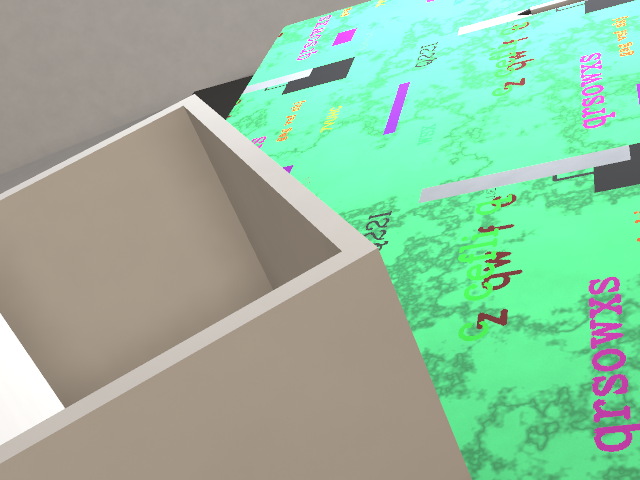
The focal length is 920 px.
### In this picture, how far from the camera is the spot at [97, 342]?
66.5 centimetres from the camera.

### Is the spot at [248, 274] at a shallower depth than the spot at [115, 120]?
Yep

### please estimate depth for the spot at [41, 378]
Somewhere near 64.7 centimetres.

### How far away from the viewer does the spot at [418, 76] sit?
The spot at [418, 76] sits about 97.2 centimetres away.

